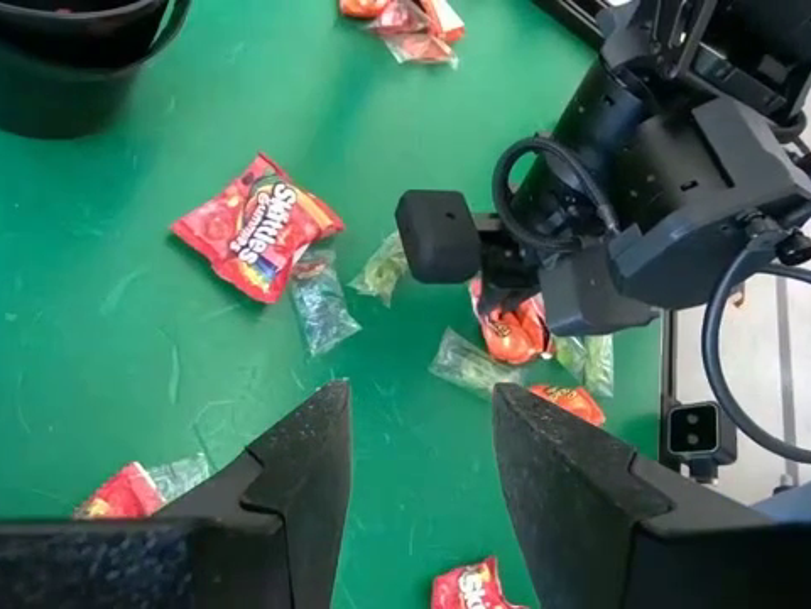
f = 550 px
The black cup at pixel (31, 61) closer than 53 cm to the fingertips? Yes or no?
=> yes
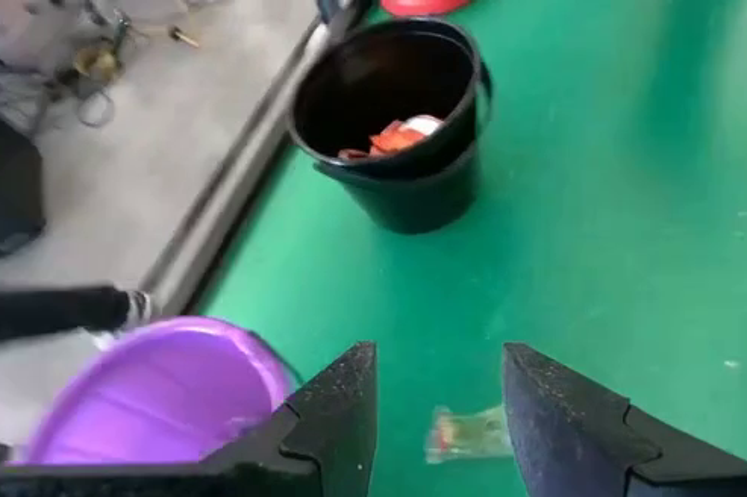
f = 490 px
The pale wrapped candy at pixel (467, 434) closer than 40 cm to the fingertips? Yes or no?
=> yes
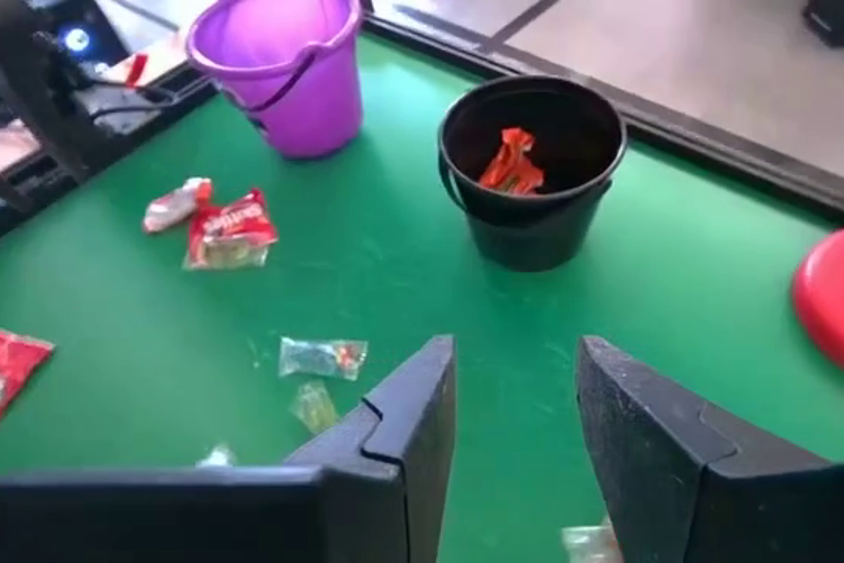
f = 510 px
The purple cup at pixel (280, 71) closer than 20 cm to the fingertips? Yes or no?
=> no
